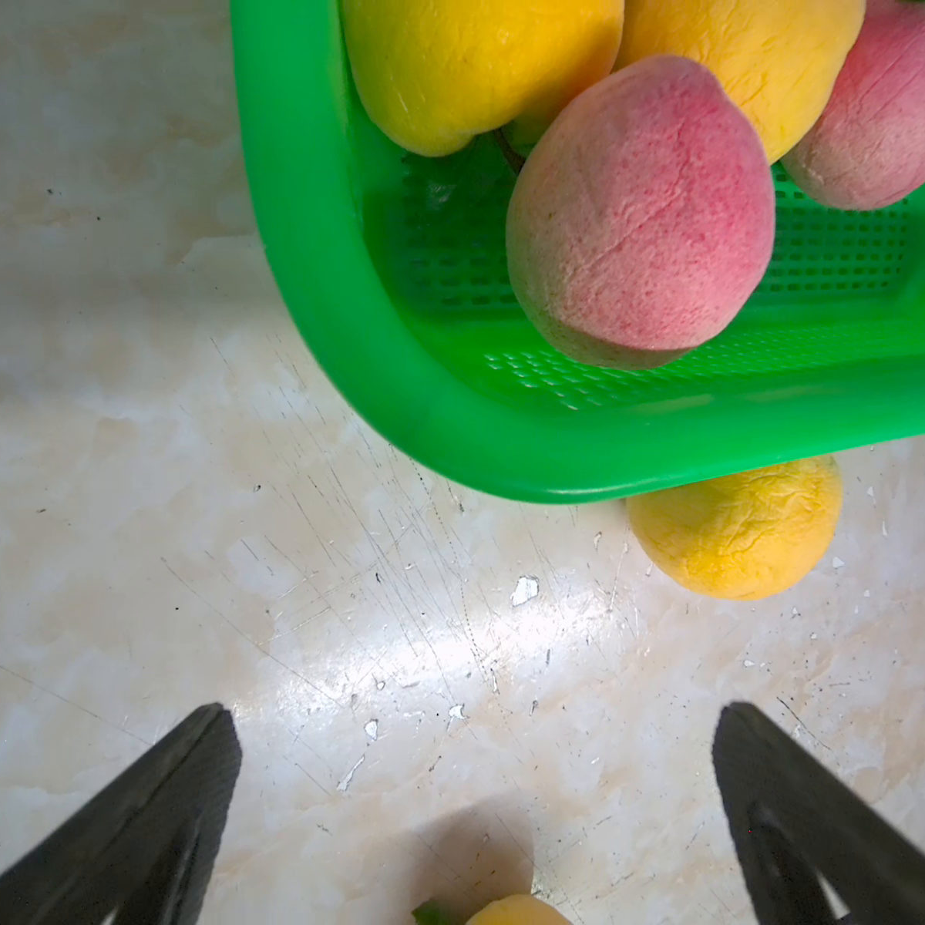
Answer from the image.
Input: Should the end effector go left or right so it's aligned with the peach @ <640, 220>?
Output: right
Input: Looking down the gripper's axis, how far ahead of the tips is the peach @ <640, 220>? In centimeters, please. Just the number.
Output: 6.6
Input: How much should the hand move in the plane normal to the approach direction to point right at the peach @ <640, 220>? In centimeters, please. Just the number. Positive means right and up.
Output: (4.0, 7.8)
